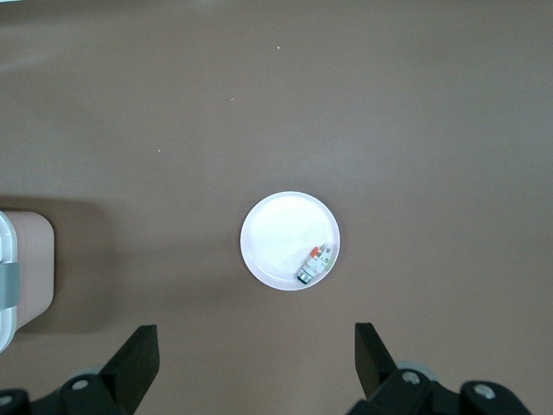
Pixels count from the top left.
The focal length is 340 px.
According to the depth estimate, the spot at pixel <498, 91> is 0.62 metres from the camera.
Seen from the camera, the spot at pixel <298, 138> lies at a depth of 0.63 metres.
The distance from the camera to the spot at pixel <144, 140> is 0.62 metres.
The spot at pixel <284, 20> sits 0.61 metres from the camera.
